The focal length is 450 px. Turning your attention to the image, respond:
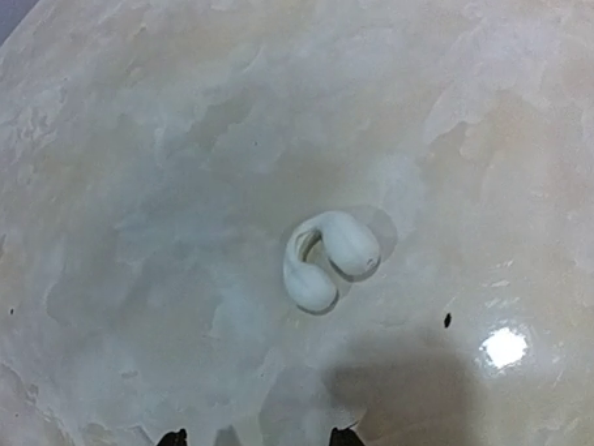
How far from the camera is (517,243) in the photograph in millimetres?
109

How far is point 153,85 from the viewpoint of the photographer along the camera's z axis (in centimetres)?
17.9

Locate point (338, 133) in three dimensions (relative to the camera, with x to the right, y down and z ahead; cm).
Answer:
(1.3, -2.8, 13.9)

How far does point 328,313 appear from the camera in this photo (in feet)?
0.40

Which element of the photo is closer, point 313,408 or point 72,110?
point 313,408

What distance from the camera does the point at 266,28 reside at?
0.548 feet

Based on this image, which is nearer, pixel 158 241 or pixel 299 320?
pixel 299 320

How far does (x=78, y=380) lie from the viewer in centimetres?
14.1

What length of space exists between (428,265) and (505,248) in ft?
0.07

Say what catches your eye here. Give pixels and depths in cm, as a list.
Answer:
- white C-shaped earbud (329, 261): 12.6 cm

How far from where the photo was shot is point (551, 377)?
95mm

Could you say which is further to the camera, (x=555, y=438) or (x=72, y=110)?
(x=72, y=110)

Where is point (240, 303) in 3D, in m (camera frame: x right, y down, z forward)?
(-0.017, 0.024, 0.130)

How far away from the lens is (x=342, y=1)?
15.8cm

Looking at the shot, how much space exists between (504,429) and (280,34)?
0.502 ft

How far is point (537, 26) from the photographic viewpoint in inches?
4.99

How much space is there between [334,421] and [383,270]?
4.3 centimetres

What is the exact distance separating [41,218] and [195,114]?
0.09m
